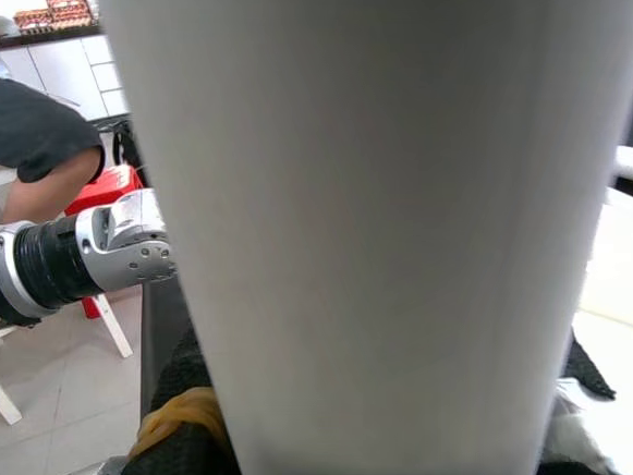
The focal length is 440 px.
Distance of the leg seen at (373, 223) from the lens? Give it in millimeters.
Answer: approx. 43 mm
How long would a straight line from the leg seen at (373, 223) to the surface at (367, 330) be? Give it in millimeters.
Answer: approx. 13 mm
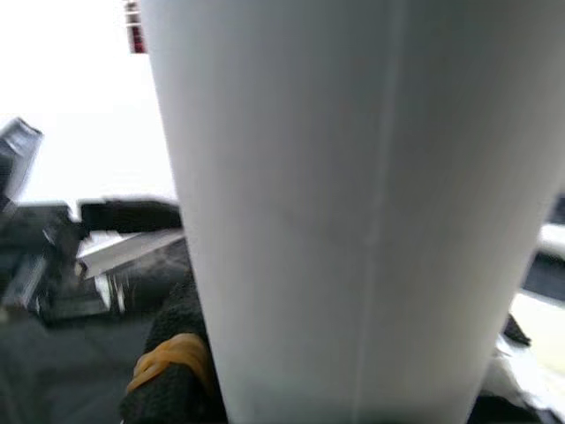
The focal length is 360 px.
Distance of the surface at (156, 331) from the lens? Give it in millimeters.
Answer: approx. 66 mm
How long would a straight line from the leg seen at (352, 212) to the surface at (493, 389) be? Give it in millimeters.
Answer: approx. 49 mm
